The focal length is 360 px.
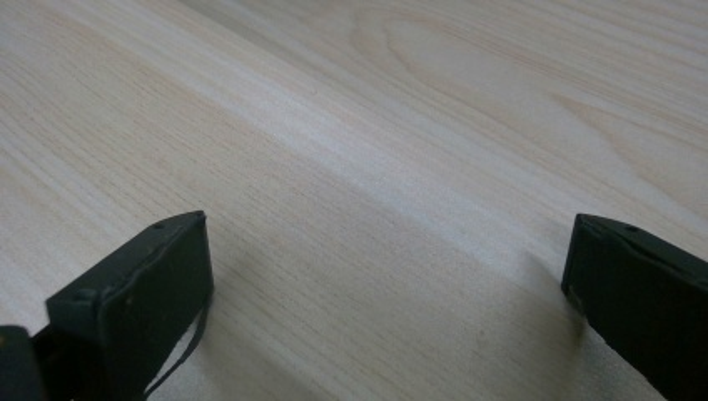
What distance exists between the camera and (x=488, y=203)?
0.11 meters

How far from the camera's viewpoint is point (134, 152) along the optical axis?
117 millimetres

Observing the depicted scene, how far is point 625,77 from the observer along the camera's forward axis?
13.2 centimetres

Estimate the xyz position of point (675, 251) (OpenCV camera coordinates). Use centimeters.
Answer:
(5.8, 0.9, 6.5)

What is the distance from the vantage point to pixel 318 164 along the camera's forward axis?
4.51 inches

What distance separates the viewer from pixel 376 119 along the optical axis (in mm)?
123

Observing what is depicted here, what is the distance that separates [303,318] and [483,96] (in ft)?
0.31

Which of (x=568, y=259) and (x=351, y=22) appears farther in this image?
(x=351, y=22)

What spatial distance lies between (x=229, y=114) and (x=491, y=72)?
95mm

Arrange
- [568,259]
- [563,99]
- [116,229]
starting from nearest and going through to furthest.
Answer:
1. [568,259]
2. [116,229]
3. [563,99]

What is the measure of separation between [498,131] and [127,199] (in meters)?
0.12

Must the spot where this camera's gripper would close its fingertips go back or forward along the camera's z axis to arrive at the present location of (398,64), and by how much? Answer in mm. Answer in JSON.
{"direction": "forward", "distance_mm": 22}

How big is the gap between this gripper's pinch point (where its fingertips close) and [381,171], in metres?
0.02

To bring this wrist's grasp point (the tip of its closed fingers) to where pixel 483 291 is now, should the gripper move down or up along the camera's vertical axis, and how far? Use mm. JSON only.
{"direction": "down", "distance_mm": 18}

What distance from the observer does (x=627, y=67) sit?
134 millimetres

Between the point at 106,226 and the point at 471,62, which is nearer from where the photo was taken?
the point at 106,226

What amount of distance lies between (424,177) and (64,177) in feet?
0.37

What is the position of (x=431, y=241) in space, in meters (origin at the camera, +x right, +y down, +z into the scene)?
(0.022, 0.012, 0.103)

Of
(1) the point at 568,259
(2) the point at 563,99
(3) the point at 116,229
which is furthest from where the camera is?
(2) the point at 563,99

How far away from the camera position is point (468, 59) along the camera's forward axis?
0.14 m

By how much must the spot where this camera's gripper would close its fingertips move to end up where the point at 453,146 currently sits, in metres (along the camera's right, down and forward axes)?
(0.024, -0.024, 0.006)

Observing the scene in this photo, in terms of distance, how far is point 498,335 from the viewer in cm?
9.2

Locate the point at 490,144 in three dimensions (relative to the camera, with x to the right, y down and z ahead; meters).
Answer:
(0.045, -0.018, 0.118)

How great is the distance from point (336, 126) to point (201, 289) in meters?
0.07

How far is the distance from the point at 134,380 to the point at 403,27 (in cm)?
14.1

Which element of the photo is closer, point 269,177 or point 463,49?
point 269,177

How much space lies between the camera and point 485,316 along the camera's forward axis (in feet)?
0.31
